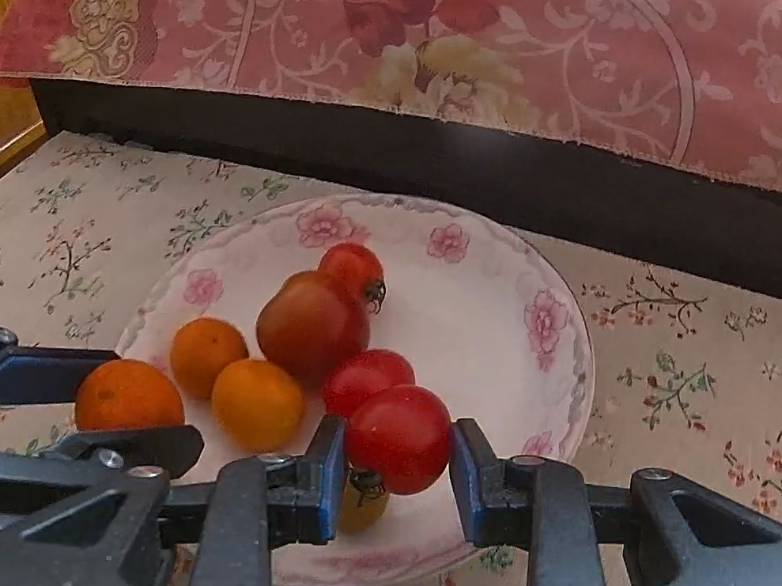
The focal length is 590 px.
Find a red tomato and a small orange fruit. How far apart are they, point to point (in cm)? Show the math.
Red tomato: pixel (400, 432), depth: about 13.2 cm
Small orange fruit: pixel (123, 393), depth: about 16.5 cm
Offset across the image: about 8.4 cm
Depth offset = 16.5 - 13.2 = 3.3 cm
Straight-line distance = sqrt(offset across the image^2 + depth offset^2) = sqrt(8.4^2 + 3.3^2) = 9.0 cm
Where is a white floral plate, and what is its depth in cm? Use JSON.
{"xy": [489, 325], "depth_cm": 24.3}
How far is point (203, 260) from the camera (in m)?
0.26
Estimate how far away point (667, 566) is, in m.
0.07
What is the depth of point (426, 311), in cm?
25.4
